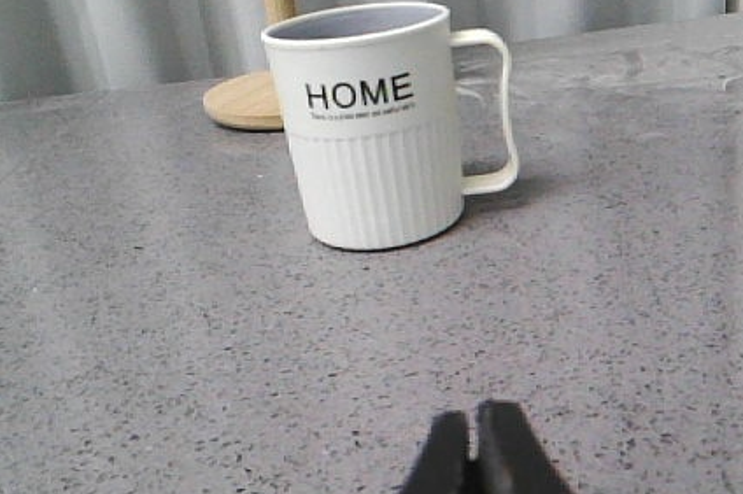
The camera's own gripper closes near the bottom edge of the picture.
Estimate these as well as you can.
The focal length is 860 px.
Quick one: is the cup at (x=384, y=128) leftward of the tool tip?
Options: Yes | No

Yes

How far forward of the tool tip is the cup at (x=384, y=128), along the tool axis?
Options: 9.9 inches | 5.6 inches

9.9 inches

